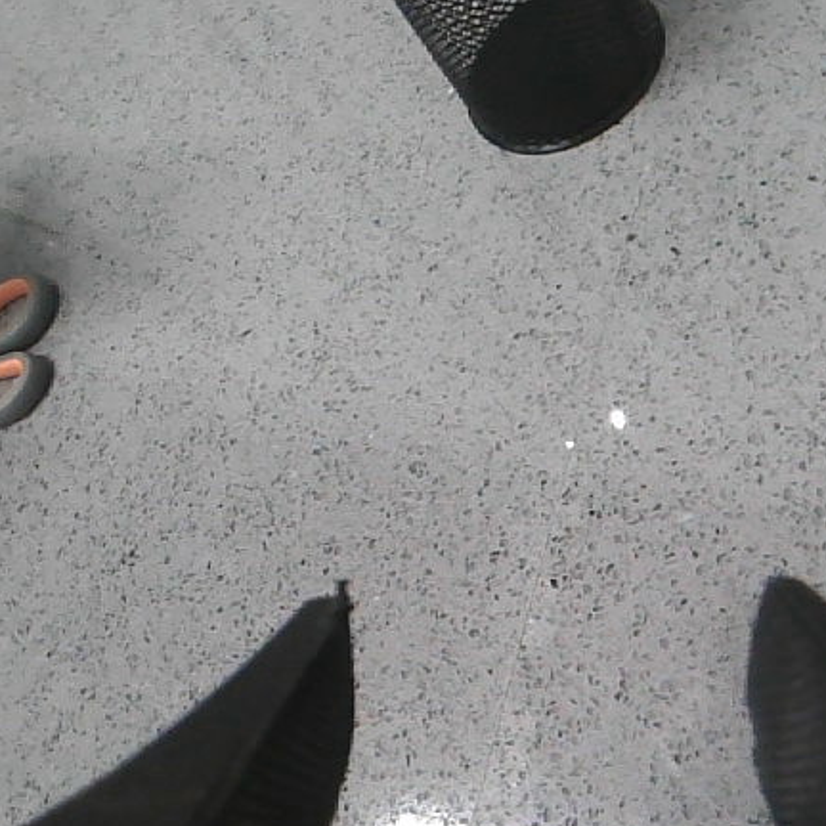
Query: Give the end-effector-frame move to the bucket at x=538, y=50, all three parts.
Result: 0.1 inches left / 2.8 inches up / 9.6 inches forward
